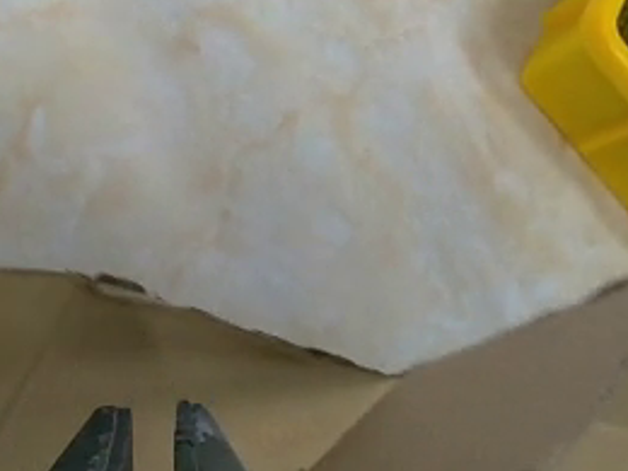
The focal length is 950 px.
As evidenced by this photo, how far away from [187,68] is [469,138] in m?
0.167

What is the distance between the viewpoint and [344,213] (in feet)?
1.412

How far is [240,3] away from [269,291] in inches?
5.09

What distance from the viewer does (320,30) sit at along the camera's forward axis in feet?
1.480

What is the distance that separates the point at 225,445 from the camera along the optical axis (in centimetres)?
11.9

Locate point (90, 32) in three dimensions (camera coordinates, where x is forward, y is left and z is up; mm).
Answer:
(368, 88, 80)

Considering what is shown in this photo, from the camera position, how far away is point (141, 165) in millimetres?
367

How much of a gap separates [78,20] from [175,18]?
4.7 centimetres

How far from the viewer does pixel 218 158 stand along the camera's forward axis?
39.2 centimetres

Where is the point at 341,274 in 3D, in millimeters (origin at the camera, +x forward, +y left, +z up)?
(420, -11, -17)

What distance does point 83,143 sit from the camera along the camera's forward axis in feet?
1.158

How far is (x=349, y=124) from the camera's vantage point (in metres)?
0.446

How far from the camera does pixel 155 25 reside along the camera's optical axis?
39.0cm

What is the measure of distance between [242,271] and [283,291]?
2.1 cm

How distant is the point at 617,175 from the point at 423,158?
0.443ft

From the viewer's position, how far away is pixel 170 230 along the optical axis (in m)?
0.367

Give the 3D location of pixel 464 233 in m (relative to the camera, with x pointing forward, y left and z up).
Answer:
(0.478, -0.071, 0.000)

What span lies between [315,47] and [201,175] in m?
0.098
